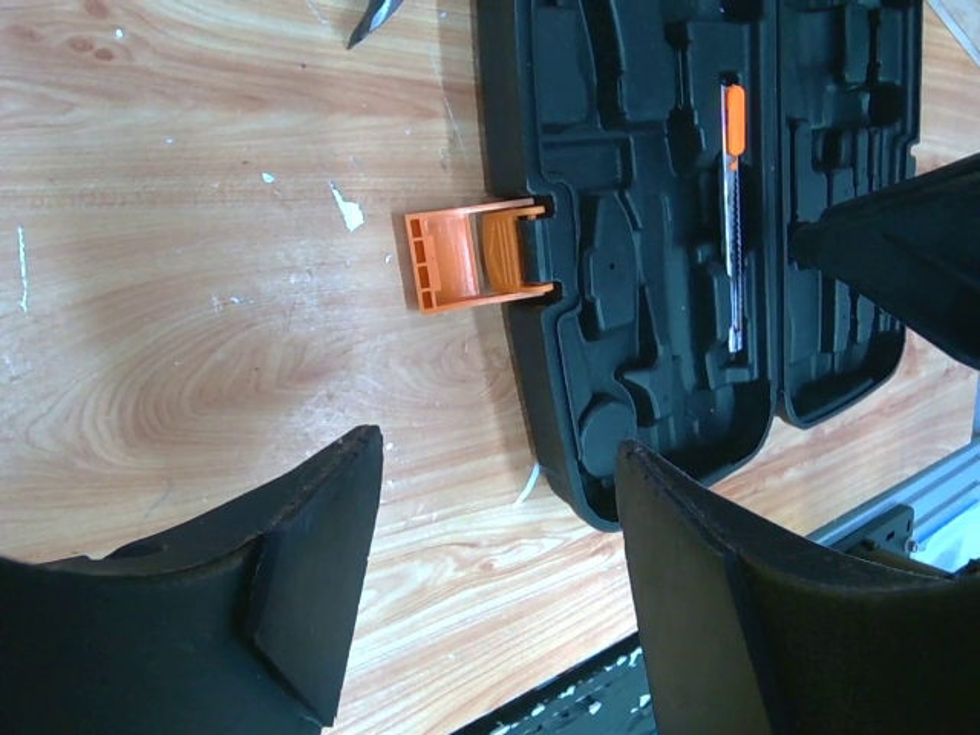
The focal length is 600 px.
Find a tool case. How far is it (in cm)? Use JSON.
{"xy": [597, 88], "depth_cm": 23.5}
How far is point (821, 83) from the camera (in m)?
0.32
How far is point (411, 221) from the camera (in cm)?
21.1
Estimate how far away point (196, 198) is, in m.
0.18
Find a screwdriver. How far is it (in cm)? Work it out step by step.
Pixel: (732, 92)
Edge pixels: (734, 84), (734, 354)
Apparent size = 354 − 84 = 270 px
Real size ≈ 12.4 cm
Distance from the camera = focal length × real size ÷ apparent size = 600 × 12.4 ÷ 270 = 27.6 cm
